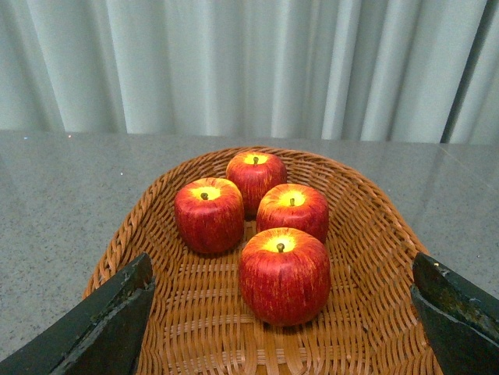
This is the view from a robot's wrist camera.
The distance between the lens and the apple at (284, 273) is 8.3 in.
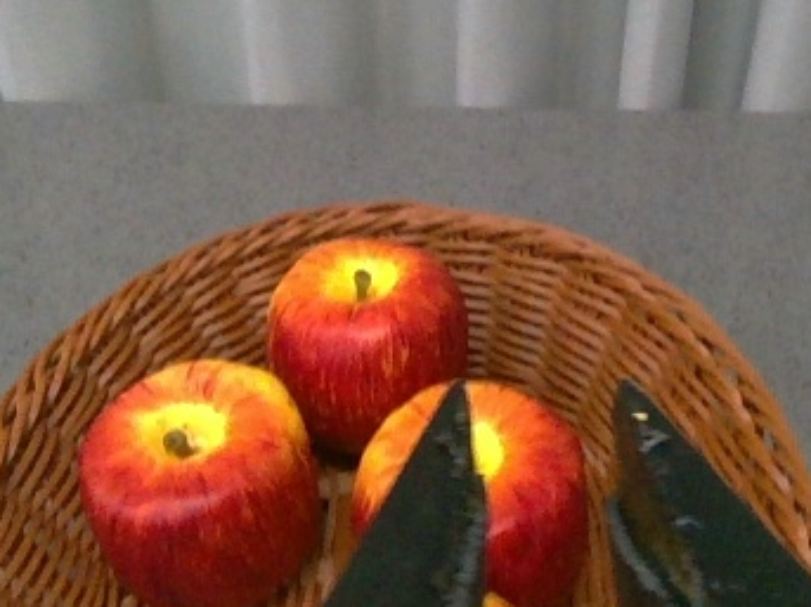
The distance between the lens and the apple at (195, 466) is 10.2 in.
